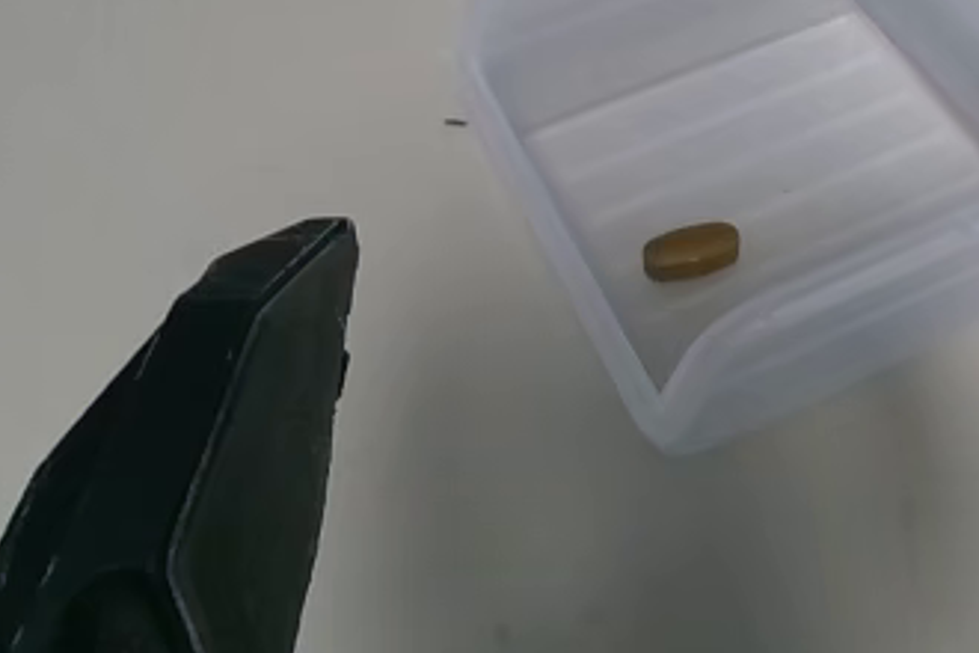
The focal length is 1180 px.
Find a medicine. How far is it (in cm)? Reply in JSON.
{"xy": [689, 253], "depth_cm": 21.2}
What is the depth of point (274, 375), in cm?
9.6
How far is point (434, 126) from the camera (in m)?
0.24
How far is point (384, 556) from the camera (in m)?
0.19
